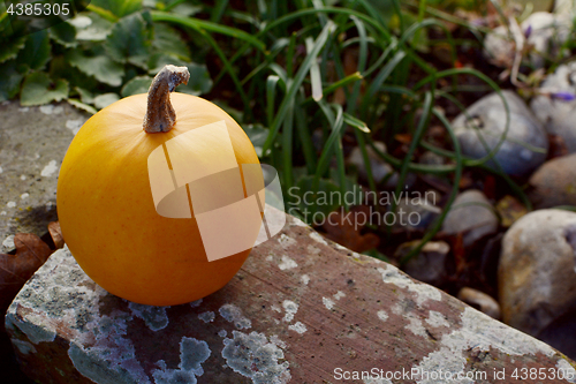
Out of the green grass blade at (x=297, y=83) and the orange gourd at (x=128, y=200), which one is the farther away?
green grass blade

What's the spatial distance between the orange gourd at (x=128, y=200) and the dried brown stem at (x=163, y=98)? I need it in mm. Roughly is fine. Number only.
62

Please tell me the depth of the dried brown stem at (x=163, y=98) as seen from the camera. I need it in mm. Roughly is fine. Number only.
352

Determine the physical width of the orange gourd at (x=128, y=200). I need it in mm. Roughly is fine. Number only.
135

Can you estimate how wide the dried brown stem at (x=163, y=98) actually is? I need it in mm. Roughly is fine. Number only.
17

